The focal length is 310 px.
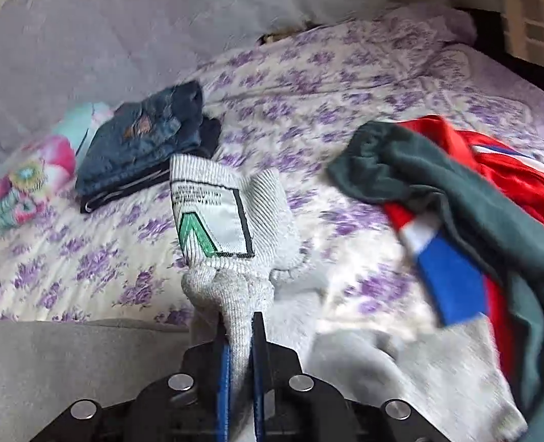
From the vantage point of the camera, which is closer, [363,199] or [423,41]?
[363,199]

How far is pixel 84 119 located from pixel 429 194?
0.81m

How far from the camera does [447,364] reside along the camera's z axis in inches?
5.78

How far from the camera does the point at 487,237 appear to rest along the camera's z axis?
205mm

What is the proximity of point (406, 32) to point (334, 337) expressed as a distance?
2.246 ft

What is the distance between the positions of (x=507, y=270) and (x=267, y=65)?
619mm

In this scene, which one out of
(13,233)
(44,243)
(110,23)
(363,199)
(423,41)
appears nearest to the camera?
(363,199)

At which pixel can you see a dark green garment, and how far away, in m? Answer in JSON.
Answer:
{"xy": [509, 242], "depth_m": 0.189}

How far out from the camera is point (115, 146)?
47.5cm

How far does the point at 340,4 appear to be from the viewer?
62.0 centimetres

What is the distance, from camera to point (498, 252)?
19.4 centimetres

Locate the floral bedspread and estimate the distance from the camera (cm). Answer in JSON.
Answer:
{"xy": [75, 263], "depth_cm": 35.7}

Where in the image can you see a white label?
(213, 222)

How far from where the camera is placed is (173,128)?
17.50 inches

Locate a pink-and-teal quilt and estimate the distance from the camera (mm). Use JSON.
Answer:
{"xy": [34, 186], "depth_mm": 498}

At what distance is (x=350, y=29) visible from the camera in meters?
0.63

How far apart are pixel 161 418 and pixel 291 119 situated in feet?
1.69

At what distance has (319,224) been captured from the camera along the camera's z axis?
29.9cm

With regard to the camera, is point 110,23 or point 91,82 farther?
point 91,82

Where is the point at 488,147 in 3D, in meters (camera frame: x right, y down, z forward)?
(0.252, -0.088, 0.294)

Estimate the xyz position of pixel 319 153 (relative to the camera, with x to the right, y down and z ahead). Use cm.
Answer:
(6.4, -9.0, 41.1)
